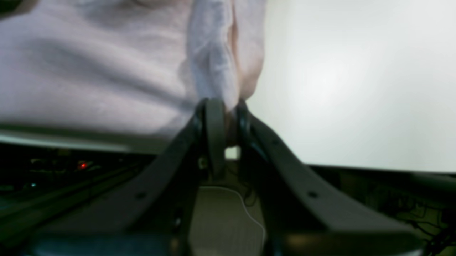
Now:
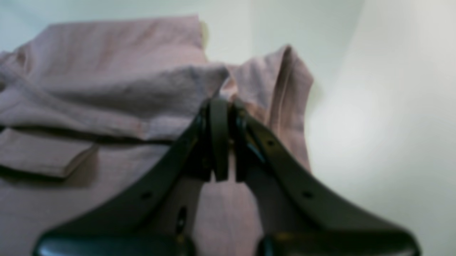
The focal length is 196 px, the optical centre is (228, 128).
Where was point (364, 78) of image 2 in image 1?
out of view
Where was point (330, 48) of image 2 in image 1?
out of view
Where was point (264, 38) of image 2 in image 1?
out of view
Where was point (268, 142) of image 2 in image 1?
on the gripper
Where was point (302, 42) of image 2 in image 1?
out of view
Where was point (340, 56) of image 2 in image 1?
out of view
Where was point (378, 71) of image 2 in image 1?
out of view
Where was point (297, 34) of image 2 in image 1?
out of view
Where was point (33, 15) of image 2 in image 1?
out of view
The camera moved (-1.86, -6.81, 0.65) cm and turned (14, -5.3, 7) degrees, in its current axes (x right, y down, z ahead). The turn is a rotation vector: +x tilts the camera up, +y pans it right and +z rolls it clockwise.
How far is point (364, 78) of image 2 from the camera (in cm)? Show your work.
Match in image 1: out of view, so can't triangulate
Depth ≈ 17.3 cm
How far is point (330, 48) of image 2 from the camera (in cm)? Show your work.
Match in image 1: out of view, so can't triangulate
Depth ≈ 18.4 cm
